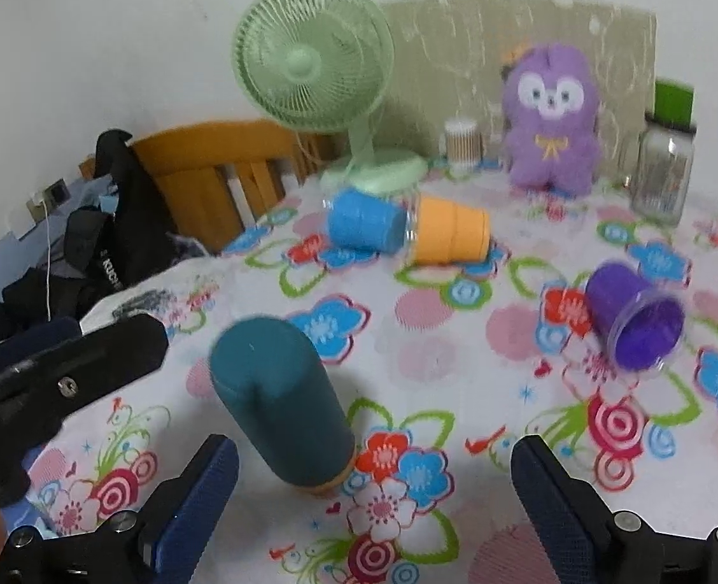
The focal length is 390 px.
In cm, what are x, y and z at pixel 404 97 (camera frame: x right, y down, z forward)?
(7.4, -33.4, 60.8)

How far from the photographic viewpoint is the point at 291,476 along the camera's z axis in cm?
21.4

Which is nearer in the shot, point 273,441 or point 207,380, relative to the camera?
point 273,441

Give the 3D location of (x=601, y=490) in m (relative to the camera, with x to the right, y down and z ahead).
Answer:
(0.151, 0.120, 0.186)

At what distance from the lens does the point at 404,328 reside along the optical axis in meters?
0.336

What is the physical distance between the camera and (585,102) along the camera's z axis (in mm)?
420

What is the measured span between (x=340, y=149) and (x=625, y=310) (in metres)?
0.621

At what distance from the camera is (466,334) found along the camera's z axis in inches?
12.42

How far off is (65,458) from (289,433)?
284 millimetres

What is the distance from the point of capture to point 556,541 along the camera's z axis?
72 mm

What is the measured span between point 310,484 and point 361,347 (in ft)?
0.433

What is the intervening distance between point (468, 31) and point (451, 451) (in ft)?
1.900

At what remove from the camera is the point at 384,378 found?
29.5 cm

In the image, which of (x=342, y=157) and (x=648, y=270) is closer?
(x=648, y=270)

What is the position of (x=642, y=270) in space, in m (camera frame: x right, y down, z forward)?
(0.299, -0.032, 0.336)

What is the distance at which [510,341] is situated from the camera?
30.0 centimetres

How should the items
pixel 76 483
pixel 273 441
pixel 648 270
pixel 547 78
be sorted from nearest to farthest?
pixel 273 441 → pixel 76 483 → pixel 648 270 → pixel 547 78

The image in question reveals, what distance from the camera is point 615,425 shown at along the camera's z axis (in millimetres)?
217

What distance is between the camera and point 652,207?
393 mm

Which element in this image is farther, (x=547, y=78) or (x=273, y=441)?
(x=547, y=78)

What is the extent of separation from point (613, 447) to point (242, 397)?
0.763ft

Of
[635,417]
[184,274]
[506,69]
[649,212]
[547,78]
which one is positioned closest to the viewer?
[635,417]

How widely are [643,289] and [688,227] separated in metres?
0.308
